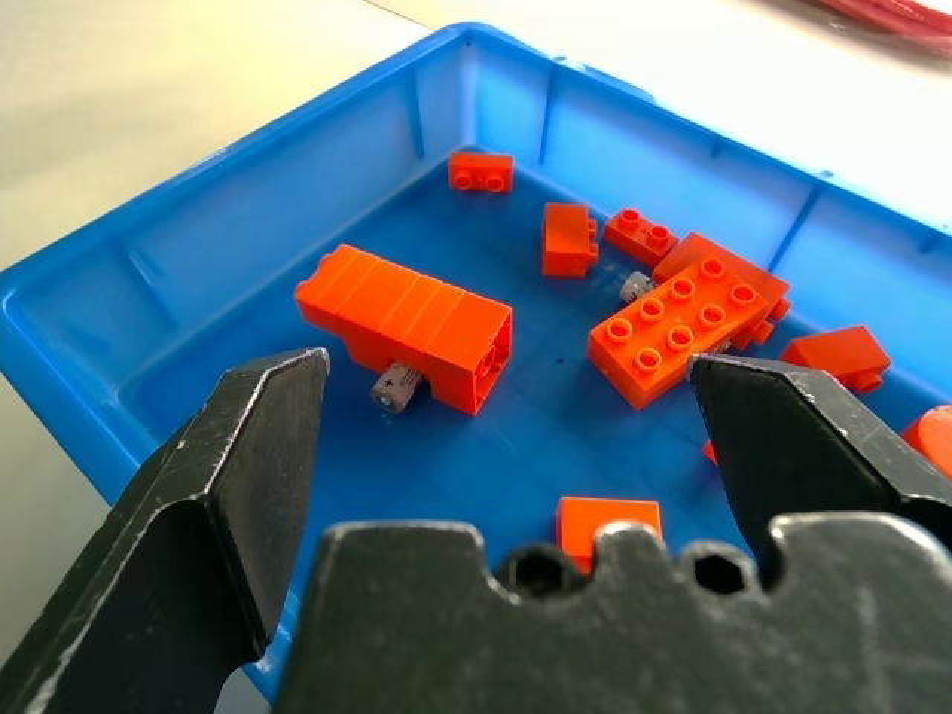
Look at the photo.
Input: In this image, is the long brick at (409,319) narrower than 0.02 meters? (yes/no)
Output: No.
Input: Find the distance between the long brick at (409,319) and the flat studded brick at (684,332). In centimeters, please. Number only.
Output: 9.9
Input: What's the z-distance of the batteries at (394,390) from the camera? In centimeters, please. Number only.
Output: 20.6
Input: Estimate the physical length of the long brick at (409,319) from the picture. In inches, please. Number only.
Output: 3.1
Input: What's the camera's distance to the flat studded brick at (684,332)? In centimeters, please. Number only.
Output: 21.1
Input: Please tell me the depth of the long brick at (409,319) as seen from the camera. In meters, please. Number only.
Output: 0.204
